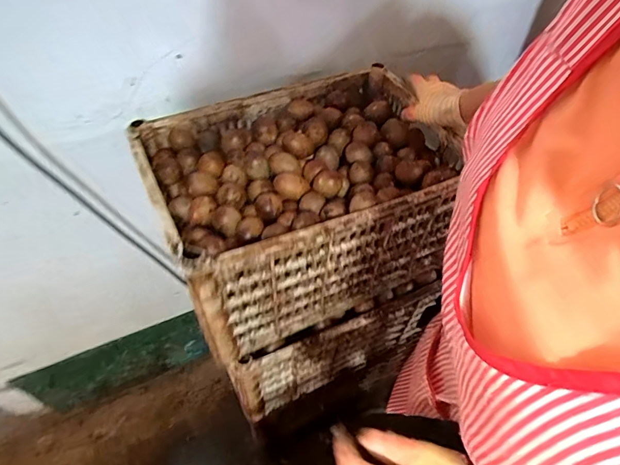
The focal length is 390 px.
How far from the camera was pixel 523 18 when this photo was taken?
82.0 centimetres

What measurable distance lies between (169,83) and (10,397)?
92.0 centimetres

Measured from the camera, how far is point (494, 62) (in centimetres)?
85.9

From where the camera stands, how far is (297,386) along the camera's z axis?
29.79 inches

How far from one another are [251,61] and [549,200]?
0.59 m

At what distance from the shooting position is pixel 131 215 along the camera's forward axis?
80.9 cm

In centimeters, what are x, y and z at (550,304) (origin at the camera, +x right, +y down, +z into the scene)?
(11.6, 3.4, 18.6)

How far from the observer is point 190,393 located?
4.083 ft

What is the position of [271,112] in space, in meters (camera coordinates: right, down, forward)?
(-0.064, -0.202, 0.664)

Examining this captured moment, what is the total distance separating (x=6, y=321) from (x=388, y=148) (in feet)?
2.84

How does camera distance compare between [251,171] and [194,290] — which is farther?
[251,171]

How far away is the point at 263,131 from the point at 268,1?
198mm

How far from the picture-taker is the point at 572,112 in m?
0.21

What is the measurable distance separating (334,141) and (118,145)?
37.4cm

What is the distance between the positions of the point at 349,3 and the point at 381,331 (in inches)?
23.27

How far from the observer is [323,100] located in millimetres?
691

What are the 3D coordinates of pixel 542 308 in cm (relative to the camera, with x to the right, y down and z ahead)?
(11.3, 3.7, 18.9)

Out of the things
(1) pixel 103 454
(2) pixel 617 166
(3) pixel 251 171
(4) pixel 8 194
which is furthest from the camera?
(1) pixel 103 454

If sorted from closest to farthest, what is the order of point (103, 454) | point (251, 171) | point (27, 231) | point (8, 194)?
point (251, 171)
point (8, 194)
point (27, 231)
point (103, 454)

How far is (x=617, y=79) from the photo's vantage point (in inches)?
7.56

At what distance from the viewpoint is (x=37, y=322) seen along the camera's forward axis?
2.941 ft

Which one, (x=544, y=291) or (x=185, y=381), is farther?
(x=185, y=381)

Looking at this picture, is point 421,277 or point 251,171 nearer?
point 251,171
